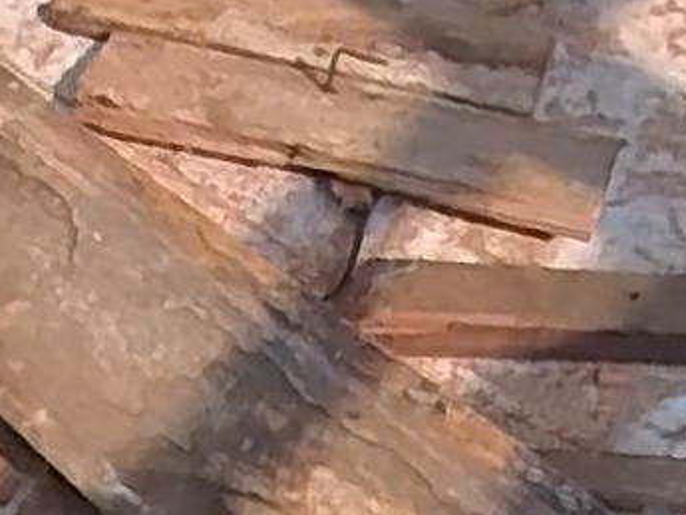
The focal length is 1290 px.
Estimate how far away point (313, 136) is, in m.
0.818
